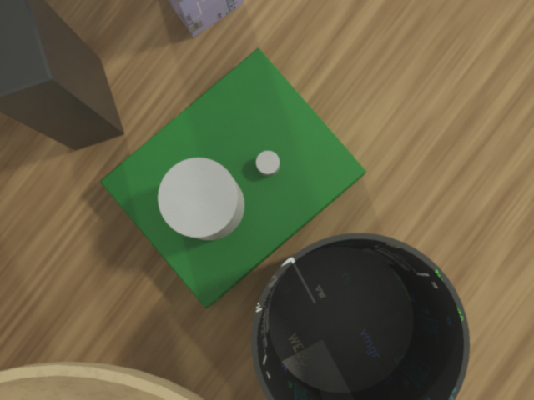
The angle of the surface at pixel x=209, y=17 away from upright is 0 degrees.
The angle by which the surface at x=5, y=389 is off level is 71 degrees.
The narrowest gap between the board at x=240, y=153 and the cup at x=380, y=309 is 0.006 m.
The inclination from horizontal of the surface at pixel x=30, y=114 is 90 degrees.
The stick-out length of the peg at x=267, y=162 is 0.009 m.
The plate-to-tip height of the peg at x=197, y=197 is 0.034 m.
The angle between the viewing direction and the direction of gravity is 5 degrees.
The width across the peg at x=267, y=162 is 0.008 m.
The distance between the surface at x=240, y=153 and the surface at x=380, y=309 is 0.077 m.
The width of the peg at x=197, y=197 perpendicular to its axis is 0.025 m.
